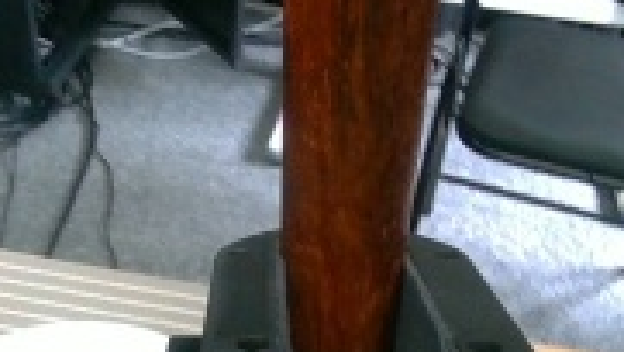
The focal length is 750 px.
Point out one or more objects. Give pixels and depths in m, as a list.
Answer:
- utensil (353, 198): 0.083 m

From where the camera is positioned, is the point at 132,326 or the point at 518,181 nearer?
the point at 132,326

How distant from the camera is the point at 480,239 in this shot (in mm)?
1477

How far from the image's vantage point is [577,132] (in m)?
1.017

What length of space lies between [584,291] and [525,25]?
49.2 cm

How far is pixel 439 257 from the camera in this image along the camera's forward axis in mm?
95

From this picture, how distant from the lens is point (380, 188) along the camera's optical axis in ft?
0.273

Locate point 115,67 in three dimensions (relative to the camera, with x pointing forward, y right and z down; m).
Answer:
(1.920, -0.502, -0.274)

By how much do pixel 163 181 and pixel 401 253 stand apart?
150.1 centimetres

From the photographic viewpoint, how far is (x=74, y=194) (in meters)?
1.492

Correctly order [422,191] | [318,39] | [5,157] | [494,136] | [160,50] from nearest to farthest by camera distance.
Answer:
[318,39]
[494,136]
[422,191]
[5,157]
[160,50]

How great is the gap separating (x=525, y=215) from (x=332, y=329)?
59.98 inches

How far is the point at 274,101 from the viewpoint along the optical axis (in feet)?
6.073

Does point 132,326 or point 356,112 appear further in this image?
point 132,326

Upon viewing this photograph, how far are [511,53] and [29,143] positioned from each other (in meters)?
1.024

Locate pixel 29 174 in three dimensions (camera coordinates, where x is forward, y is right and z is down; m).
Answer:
(1.531, -0.589, -0.004)

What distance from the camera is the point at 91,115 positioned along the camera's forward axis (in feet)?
5.668

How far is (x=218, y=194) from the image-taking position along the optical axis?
5.047 ft
